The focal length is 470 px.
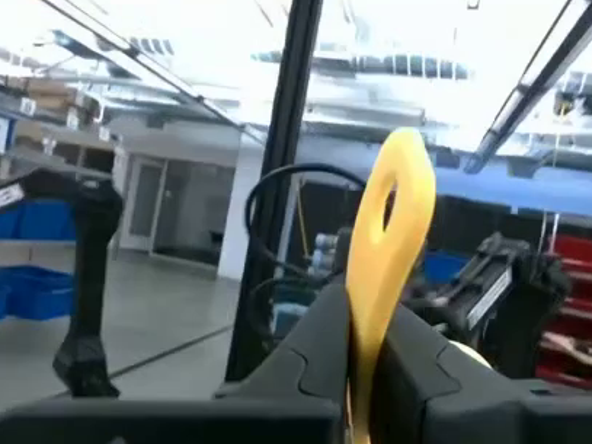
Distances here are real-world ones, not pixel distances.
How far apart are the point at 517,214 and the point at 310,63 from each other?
433.1 cm

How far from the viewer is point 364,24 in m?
3.638

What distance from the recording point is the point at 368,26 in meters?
3.665

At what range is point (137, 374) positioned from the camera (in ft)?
10.682

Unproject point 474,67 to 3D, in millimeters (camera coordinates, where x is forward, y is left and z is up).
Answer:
(3844, -1469, 1266)

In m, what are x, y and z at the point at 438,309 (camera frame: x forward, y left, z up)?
(0.423, -0.128, -0.079)

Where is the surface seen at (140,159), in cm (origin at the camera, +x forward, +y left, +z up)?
(570.7, 188.6, 75.8)

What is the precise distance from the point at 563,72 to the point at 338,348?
299.8 cm

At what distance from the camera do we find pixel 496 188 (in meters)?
4.575

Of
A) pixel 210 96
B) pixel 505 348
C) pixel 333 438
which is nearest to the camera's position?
pixel 333 438

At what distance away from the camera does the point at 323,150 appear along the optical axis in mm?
5089

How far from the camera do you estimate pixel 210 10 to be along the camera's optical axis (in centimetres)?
388.1

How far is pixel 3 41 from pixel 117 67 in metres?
1.043

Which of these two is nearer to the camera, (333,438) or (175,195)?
(333,438)

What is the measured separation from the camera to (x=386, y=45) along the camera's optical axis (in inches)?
152.02

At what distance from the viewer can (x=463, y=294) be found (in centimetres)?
44.8

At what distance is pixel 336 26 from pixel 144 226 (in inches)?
133.96

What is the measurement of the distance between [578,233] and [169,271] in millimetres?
4623

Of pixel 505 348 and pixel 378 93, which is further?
pixel 378 93

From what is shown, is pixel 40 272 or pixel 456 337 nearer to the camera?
pixel 456 337

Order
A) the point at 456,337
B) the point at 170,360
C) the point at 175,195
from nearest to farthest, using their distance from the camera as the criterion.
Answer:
the point at 456,337, the point at 170,360, the point at 175,195

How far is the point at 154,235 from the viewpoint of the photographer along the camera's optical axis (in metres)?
5.834

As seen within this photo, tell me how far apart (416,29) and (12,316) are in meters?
3.583
